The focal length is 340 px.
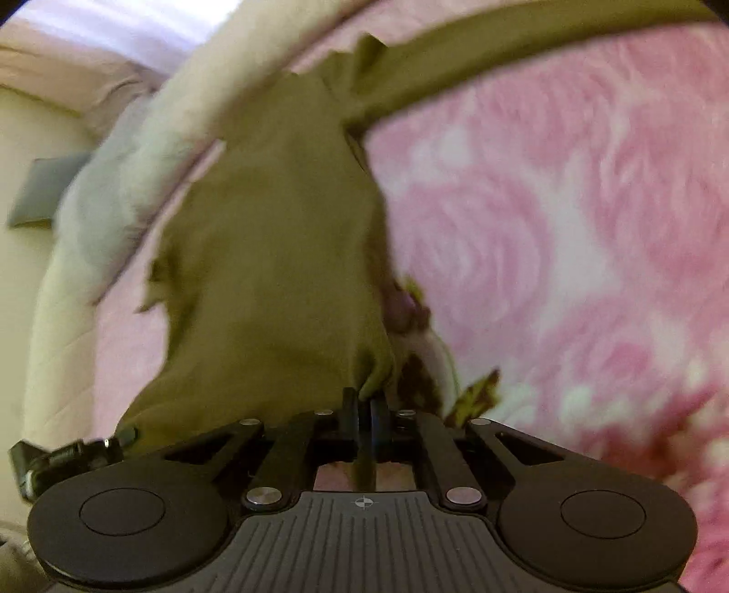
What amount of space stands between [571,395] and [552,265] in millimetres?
66

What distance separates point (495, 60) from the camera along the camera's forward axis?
0.194 metres

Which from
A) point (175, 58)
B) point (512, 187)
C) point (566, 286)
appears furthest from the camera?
point (175, 58)

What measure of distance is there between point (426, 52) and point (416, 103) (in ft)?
0.227

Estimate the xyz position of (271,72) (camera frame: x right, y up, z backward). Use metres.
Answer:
(-0.150, 0.391, -0.430)

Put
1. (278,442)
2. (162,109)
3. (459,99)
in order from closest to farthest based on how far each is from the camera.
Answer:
(278,442) < (459,99) < (162,109)

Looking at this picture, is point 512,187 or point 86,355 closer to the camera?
point 512,187

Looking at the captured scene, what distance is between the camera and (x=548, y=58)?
17.1 cm

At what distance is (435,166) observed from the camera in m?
0.214

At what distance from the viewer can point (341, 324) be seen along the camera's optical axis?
0.197m

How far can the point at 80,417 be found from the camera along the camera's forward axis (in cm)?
77.5

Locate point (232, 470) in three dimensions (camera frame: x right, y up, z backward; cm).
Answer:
(-3.0, -3.5, -6.9)

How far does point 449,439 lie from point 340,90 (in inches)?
13.40

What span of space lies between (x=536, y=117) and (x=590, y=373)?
160 mm

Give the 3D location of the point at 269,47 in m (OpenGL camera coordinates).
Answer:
(-0.148, 0.417, -0.392)

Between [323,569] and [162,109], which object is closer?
[323,569]

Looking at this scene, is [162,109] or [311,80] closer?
[311,80]

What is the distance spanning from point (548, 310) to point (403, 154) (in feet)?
0.510

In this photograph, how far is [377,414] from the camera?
10.7cm

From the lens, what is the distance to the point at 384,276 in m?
0.218

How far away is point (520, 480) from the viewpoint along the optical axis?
0.198 ft

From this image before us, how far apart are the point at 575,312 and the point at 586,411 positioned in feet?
0.159

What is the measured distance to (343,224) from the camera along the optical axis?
0.229 metres
